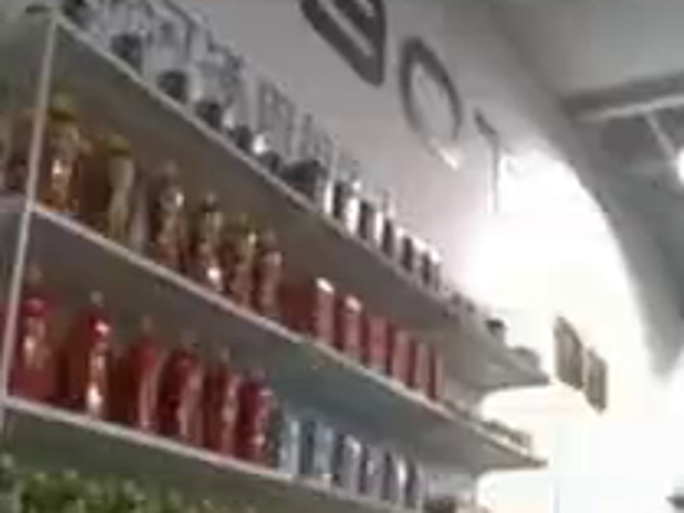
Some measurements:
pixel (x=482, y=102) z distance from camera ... 4.89 metres
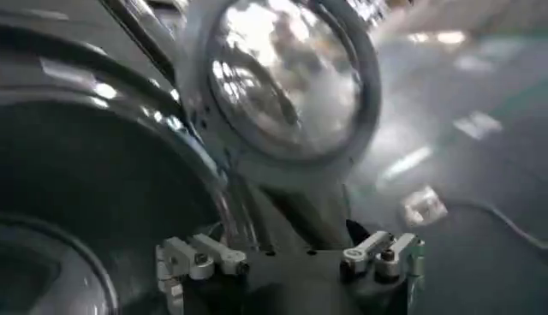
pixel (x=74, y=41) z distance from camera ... 0.45 metres
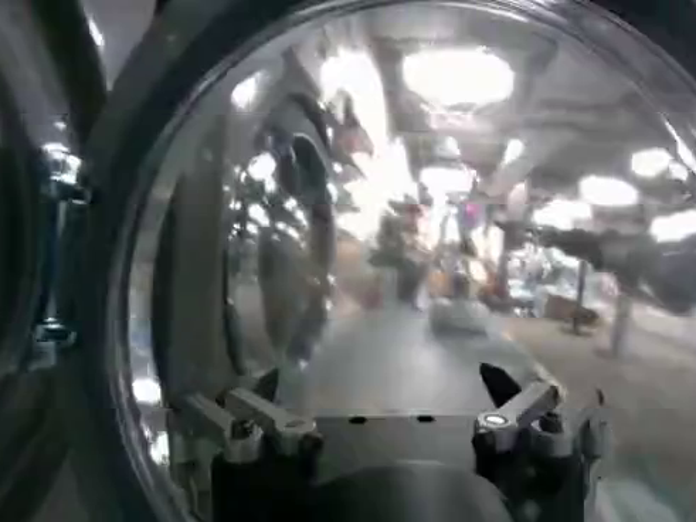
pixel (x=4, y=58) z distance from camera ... 0.33 metres
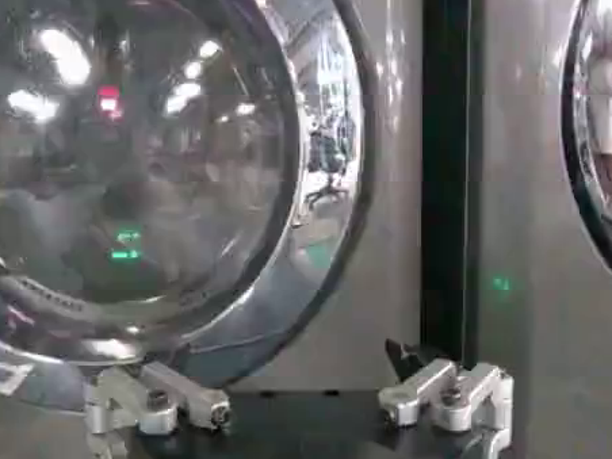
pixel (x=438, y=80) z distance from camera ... 0.52 metres
